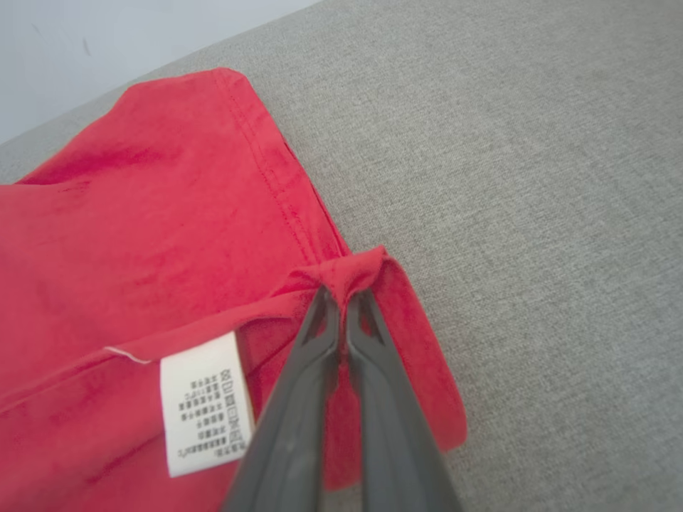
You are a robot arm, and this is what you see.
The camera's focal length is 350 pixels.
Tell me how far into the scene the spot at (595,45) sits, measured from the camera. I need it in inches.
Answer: Around 7.3 inches.
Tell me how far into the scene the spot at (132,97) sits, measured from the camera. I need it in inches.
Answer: Around 8.3 inches.
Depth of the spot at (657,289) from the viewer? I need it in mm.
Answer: Around 113 millimetres.
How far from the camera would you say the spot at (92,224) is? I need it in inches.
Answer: Around 7.1 inches.
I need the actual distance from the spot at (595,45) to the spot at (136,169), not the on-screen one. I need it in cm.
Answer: Around 26.0 centimetres.
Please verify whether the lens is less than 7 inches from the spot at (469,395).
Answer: Yes.
